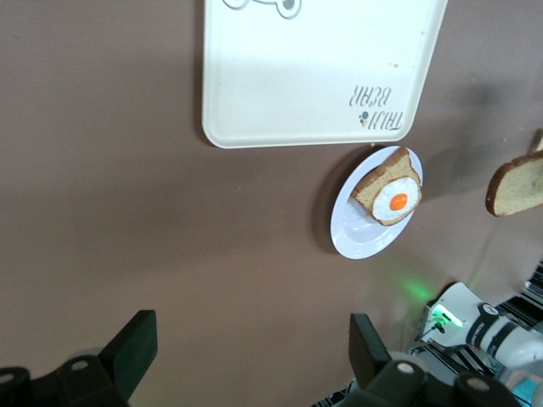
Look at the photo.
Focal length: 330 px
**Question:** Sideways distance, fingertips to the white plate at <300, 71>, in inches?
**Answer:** 1.8 in right

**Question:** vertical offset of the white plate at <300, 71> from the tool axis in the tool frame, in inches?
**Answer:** 8.5 in up

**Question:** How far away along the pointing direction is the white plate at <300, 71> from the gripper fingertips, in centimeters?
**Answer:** 28.7 cm

